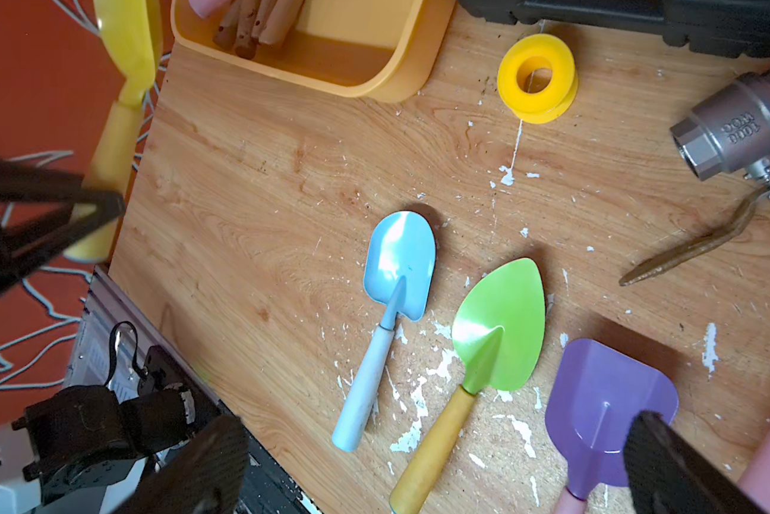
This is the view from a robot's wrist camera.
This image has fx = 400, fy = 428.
**How much do the fingers need to go left or right to get in line with the steel valve at (743,130)? Give it in centimetres.**
right 17.1

**How much approach distance remains between the fingertips and the steel valve at (743,130)? Give it in centimetres.**
15.8

